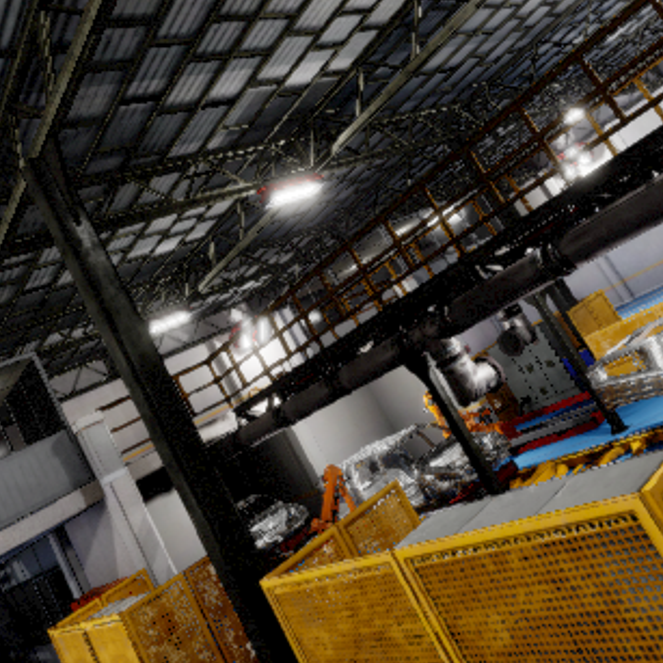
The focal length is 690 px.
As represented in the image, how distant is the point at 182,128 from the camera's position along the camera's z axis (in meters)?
12.8

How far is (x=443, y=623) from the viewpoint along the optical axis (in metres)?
5.00

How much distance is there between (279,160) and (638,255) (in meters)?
24.5

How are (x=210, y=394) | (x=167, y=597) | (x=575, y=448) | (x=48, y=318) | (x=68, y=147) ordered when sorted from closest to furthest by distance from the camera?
(x=167, y=597) → (x=68, y=147) → (x=575, y=448) → (x=48, y=318) → (x=210, y=394)

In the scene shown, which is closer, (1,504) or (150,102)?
(150,102)

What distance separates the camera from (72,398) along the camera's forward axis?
26.4 metres

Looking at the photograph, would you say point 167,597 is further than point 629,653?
Yes

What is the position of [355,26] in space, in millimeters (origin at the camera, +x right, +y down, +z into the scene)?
(430, -5882, 12711)

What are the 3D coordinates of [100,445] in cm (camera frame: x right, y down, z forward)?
(-475, 225, 1416)

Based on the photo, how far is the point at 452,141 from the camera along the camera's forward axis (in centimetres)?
1984

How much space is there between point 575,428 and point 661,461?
12257 mm

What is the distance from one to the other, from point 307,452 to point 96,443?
852 cm

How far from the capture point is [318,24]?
11.9 metres

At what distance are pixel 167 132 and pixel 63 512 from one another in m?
7.63

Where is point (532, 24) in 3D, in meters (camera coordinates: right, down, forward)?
(5.33, -8.27, 18.01)

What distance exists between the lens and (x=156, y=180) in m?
14.5

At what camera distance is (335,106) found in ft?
52.6

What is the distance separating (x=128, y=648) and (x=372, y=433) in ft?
46.2

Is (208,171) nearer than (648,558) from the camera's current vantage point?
No

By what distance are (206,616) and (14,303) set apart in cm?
1012

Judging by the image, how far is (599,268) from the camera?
36.7 meters

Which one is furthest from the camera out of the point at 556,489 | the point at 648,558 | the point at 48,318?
the point at 48,318

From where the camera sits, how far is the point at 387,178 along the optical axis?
2537cm
